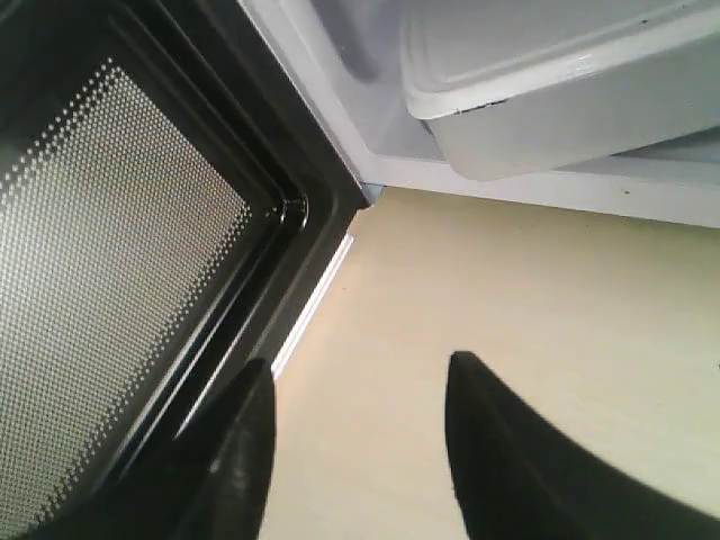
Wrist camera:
further back: the spot at pixel <412, 507> or the spot at pixel <546, 464>: the spot at pixel <412, 507>
the spot at pixel <210, 444>/the spot at pixel <677, 180> closer to camera: the spot at pixel <210, 444>
viewer distance to the spot at pixel <338, 138>: 33.2 cm
the spot at pixel <710, 120> observed depth: 22.9 cm
the spot at pixel <232, 417> z-depth: 8.8 cm
dist the spot at pixel <677, 180> to the spot at pixel <338, 138>: 17.8 cm
